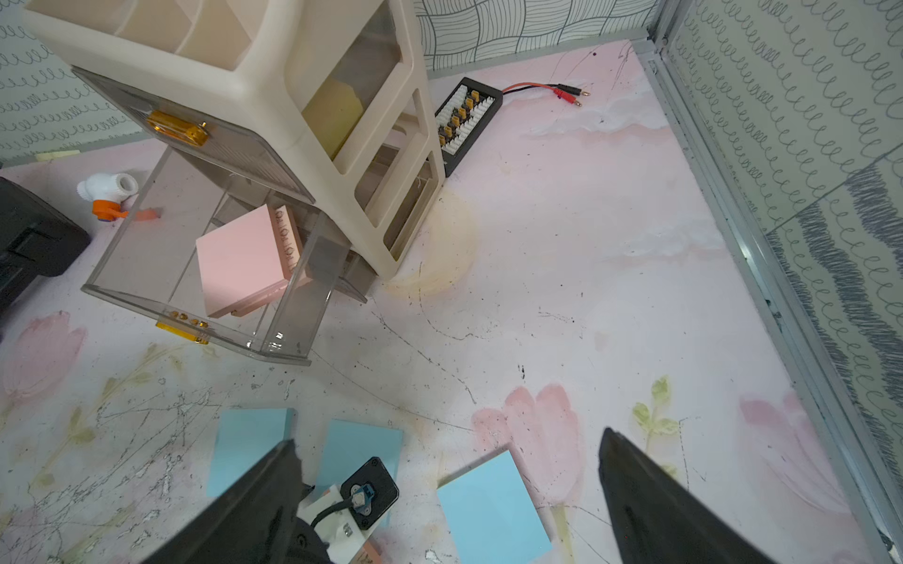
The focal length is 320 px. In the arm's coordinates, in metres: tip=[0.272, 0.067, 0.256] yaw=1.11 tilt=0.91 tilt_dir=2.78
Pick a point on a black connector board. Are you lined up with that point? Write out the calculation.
Black connector board: pixel (471, 104)
Spot straight below the gripper: (477, 442)
Gap right in the picture ≈ 0.004 m
Gap up in the picture ≈ 0.398 m
Picture right, in the arm's axes = (cos(yaw), sin(yaw)) = (cos(1.11), sin(1.11)) = (0.445, 0.896)
Picture up, in the arm's axes = (-sin(yaw), cos(yaw)) = (-0.896, 0.445)
Move = gap right · picture right + gap up · picture up = 0.004 · (0.445, 0.896) + 0.398 · (-0.896, 0.445) = (-0.355, 0.181) m
Goal = tip + move = (0.272, 0.067) + (-0.355, 0.181) = (-0.083, 0.248) m
Length of the move = √((-0.355)² + 0.181²) = 0.398 m
Lined up (within 0.02 m)? 0.398 ≥ 0.02, so no
